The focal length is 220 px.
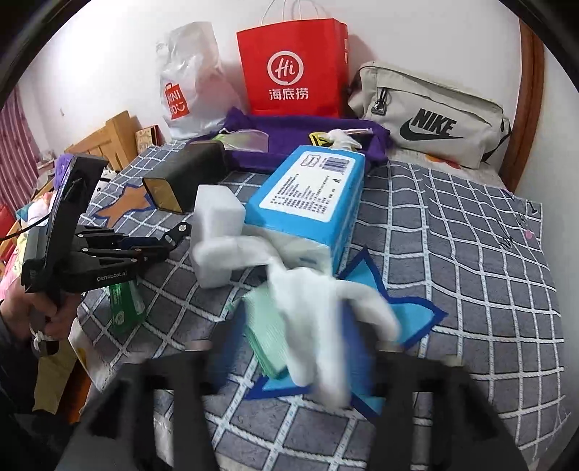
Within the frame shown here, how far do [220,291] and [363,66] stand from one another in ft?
1.591

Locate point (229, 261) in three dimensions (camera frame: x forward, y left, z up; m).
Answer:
(0.164, 0.049, -0.011)

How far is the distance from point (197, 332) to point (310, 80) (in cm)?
48.6

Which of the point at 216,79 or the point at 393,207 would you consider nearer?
the point at 393,207

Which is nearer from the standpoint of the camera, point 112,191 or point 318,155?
point 318,155

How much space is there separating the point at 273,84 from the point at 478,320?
55.4cm

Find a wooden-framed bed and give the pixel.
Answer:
(532,91)

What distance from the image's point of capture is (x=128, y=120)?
0.686m

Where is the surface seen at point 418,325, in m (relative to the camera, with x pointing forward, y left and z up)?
(0.151, -0.099, -0.063)

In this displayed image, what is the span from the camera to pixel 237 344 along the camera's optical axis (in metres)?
0.085

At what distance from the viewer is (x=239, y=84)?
493 millimetres

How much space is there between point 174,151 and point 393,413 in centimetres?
60.5

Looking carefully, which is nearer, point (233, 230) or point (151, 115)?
point (233, 230)

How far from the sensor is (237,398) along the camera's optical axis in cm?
13.4

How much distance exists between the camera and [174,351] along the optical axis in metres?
0.161

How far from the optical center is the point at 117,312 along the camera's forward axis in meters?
0.184

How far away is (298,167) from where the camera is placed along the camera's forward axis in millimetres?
229

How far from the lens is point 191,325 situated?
0.179 meters
